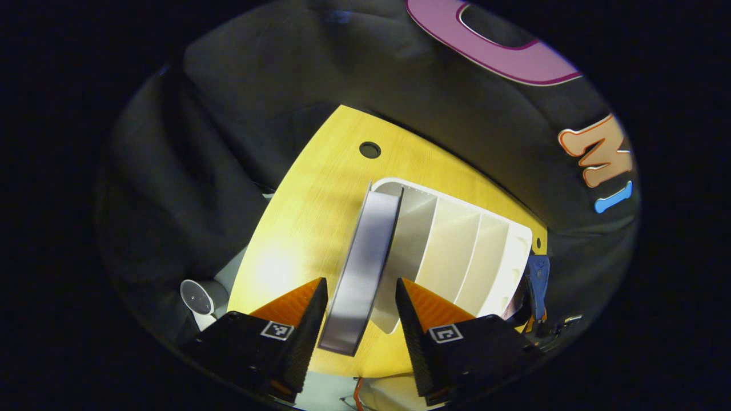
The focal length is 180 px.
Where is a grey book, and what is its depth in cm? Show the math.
Position in the image: (365, 262)
Opposite edges: (345, 262), (382, 274)
Size in pixels = √((382 − 345)² + (274 − 262)²) = 39 px
Physical size ≈ 3.2 cm
Distance = focal length × physical size ÷ size in pixels = 180 × 3.2 ÷ 39 = 14.8 cm
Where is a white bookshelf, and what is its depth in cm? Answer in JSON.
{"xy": [485, 250], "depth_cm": 28.4}
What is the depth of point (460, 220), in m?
0.275
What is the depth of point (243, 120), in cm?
33.2
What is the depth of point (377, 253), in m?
0.149
